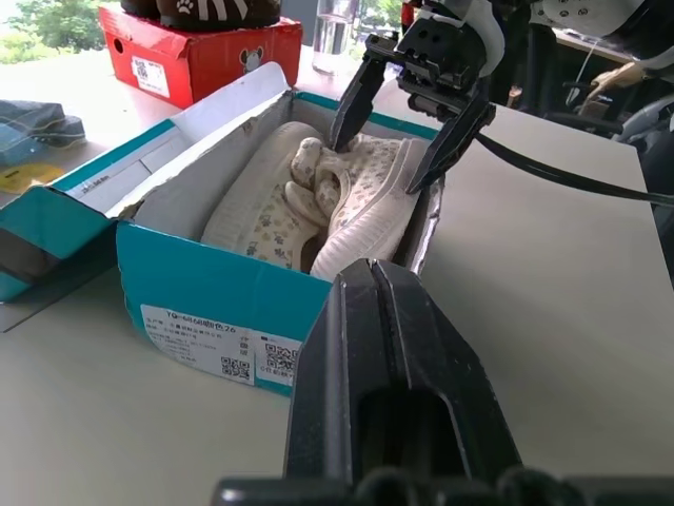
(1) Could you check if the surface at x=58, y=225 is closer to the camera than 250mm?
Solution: yes
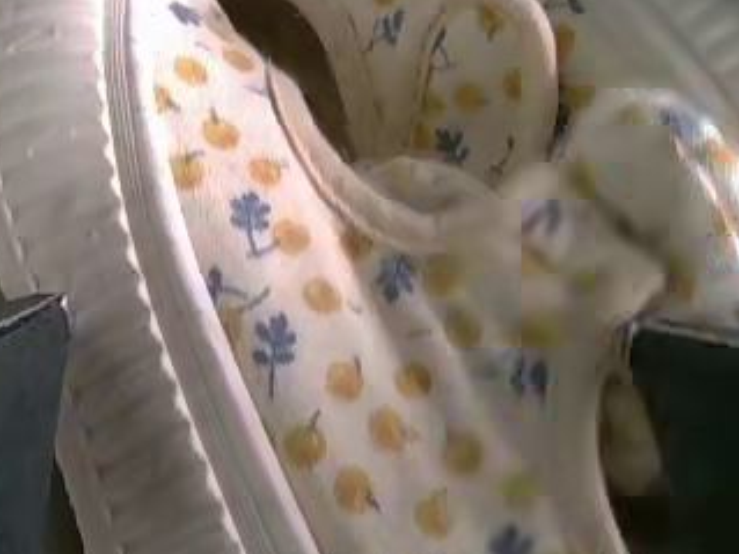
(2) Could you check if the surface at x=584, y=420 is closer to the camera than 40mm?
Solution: no
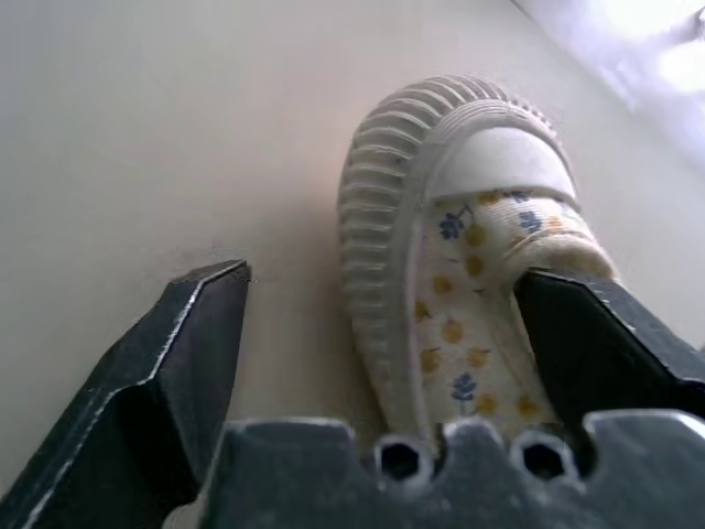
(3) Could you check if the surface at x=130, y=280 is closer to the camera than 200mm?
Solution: yes
